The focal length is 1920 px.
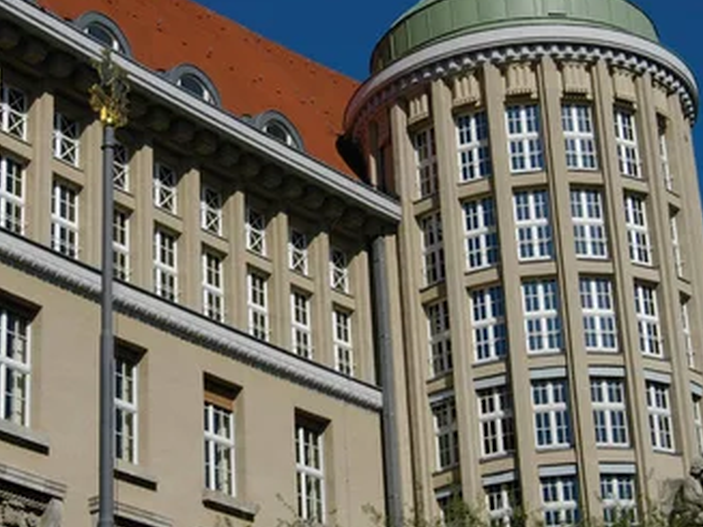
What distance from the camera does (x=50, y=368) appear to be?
34.1 m

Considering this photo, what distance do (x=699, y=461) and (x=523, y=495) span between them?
3.70 m

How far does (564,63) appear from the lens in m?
43.9

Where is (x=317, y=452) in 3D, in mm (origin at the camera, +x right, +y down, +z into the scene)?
(-723, 3975, 40299)

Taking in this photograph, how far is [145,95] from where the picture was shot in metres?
37.8

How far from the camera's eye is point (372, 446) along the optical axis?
41.5m

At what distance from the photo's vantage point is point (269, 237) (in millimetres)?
41243

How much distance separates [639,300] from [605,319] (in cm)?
111

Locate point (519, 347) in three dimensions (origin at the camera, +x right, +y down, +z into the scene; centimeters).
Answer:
(362, 181, 4162)

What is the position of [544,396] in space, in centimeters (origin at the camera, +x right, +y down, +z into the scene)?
(415, 286, 4143)

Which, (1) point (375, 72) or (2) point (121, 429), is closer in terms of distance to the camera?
(2) point (121, 429)

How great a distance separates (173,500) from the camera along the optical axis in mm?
35397

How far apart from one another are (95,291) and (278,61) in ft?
51.7

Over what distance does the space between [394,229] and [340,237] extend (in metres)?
1.55

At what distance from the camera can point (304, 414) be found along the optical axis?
40.0 meters

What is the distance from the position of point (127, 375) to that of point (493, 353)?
9.54m

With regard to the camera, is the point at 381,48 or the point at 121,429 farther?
the point at 381,48

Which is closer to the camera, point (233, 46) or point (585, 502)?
point (585, 502)

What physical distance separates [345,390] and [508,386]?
141 inches

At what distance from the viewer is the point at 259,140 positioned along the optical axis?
40167 mm

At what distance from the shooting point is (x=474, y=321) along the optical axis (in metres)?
42.8
